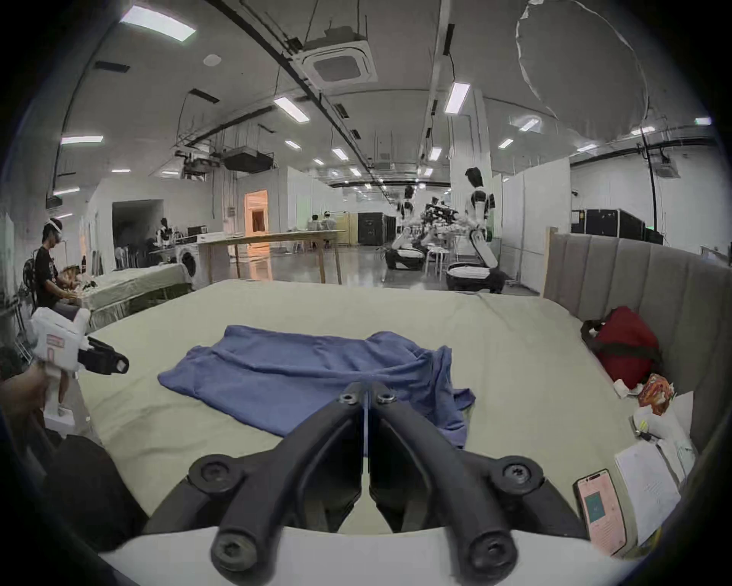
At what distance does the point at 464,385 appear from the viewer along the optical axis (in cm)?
38.3

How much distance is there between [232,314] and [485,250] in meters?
2.513

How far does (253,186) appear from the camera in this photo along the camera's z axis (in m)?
6.577

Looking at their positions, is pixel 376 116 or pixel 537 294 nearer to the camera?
pixel 537 294

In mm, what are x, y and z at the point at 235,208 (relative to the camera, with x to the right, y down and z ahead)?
(-4894, -3161, 6767)

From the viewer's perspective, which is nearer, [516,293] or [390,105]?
[516,293]

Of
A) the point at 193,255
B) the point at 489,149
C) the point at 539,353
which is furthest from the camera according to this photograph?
the point at 489,149

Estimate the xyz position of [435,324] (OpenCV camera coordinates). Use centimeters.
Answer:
(22.4, 10.0, 67.5)

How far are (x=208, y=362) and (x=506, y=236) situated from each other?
4.088 m

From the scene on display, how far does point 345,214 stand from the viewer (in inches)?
302.45

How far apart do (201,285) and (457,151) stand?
6.373 m

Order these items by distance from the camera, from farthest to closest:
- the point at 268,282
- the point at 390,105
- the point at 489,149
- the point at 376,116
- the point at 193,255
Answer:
the point at 376,116, the point at 390,105, the point at 489,149, the point at 193,255, the point at 268,282

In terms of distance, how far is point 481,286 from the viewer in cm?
220.8

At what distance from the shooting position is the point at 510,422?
0.270 meters

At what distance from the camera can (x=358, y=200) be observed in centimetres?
788.5

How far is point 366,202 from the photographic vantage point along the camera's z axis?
785.8 cm

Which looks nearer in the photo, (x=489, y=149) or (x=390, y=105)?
(x=489, y=149)

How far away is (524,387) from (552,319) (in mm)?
486

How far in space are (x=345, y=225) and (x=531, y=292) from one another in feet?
21.952

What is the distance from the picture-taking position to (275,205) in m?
6.621

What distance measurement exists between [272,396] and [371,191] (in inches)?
331.62

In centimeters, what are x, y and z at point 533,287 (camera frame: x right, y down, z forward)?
(231.5, -7.5, 240.4)

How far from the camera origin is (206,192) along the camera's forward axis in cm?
589.1
